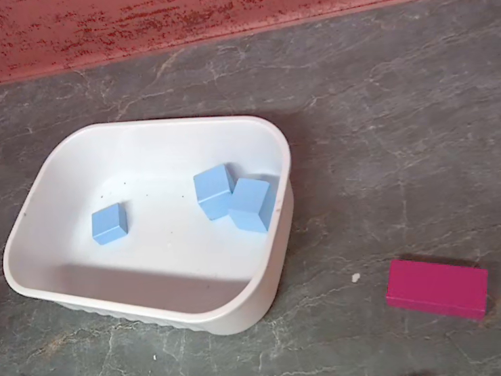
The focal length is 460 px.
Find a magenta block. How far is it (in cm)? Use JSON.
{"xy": [428, 288], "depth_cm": 30.6}
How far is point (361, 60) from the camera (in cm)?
43.9
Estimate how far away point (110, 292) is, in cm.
41.5
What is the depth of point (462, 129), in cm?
36.7
